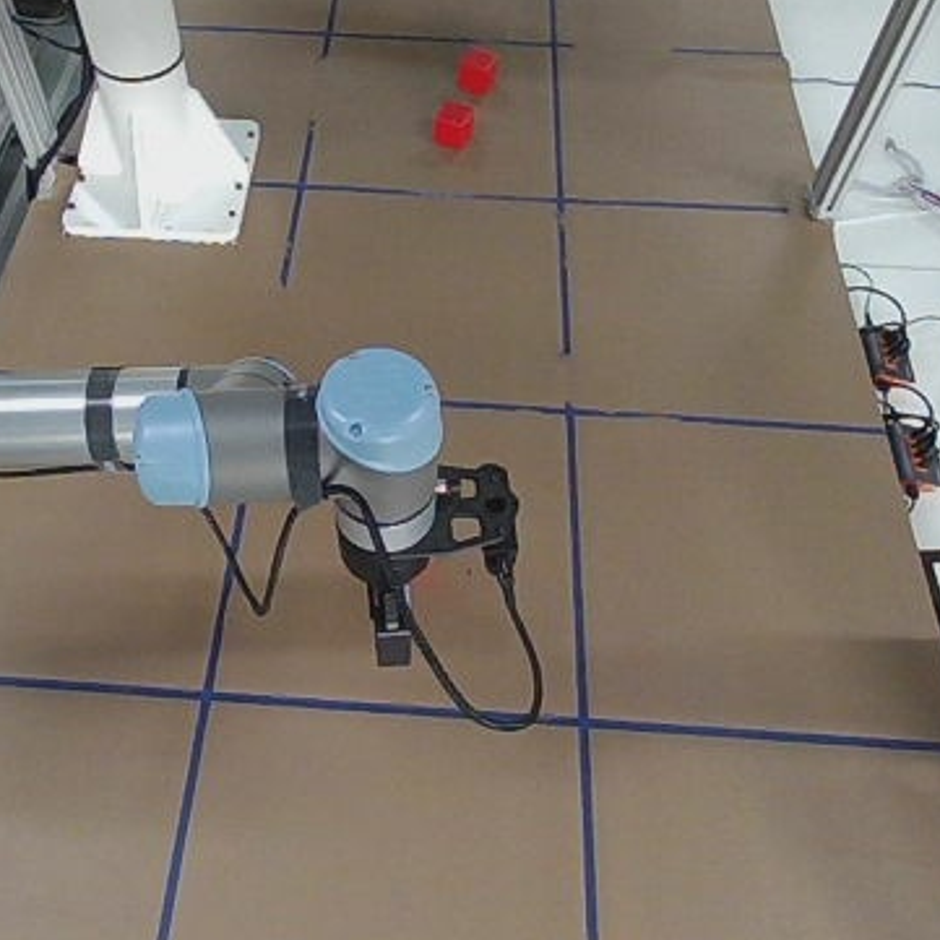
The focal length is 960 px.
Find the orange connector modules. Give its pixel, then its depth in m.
(912, 438), 1.292 m
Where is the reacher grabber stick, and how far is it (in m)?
(917, 183), 1.648 m
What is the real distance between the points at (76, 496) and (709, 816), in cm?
78.7
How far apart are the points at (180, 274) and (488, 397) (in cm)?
47.8
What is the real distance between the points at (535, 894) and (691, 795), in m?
0.188
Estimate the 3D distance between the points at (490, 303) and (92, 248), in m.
0.587
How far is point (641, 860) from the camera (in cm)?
93.1
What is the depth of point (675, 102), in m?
1.615
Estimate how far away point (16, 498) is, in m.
1.164
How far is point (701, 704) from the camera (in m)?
1.021
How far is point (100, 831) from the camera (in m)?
0.946
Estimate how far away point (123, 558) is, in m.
1.117
